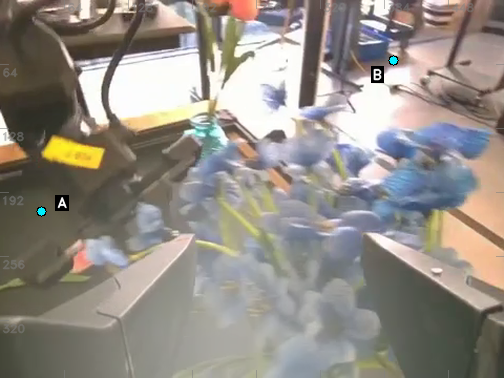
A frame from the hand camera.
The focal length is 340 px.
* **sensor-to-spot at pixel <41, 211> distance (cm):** 58.2
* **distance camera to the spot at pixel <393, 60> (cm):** 401.3
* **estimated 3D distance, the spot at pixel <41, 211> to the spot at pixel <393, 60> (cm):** 428.2
